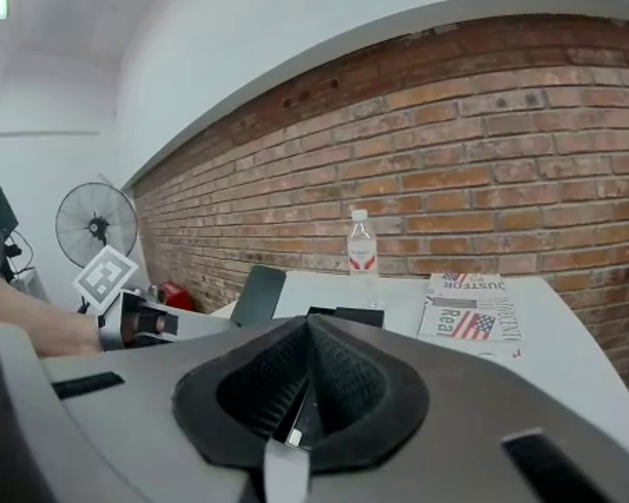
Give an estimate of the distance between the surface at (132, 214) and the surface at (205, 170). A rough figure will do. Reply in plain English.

roughly 189 centimeters

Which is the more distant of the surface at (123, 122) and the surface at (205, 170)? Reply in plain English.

That's the surface at (123, 122).

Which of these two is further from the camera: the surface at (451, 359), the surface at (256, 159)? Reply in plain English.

My answer is the surface at (256, 159).

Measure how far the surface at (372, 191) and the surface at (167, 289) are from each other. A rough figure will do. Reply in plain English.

My estimate is 148 centimeters.

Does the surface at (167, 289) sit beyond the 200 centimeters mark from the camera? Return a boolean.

False

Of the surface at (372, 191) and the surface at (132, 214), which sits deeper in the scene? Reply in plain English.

The surface at (132, 214) is deeper.

